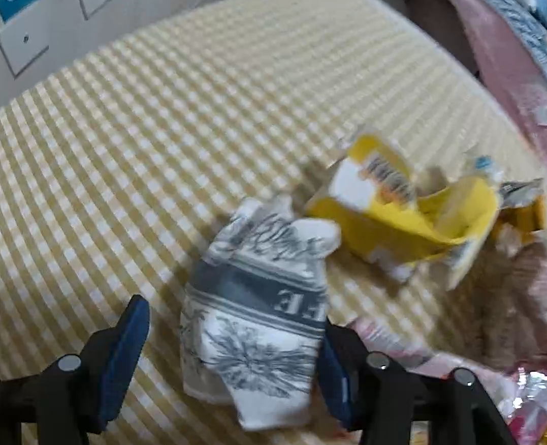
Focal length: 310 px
Q1. what is distance of the crumpled printed wrapper at 253,325 to the camera
A1. 3.7 inches

Q2. How far into the scene is the spot at pixel 78,182, counting from the camera?
A2. 5.2 inches

Q3. Would the spot at pixel 425,283 be more than 8 inches from the camera in this shot? (Y/N)
A3. N

Q4. whether the spot at pixel 126,231 is farther from the viewer than the spot at pixel 367,93
(Y/N)
A4. N

Q5. is the spot at pixel 105,61 more distant from the lens than the spot at pixel 291,386
(Y/N)
A5. Y

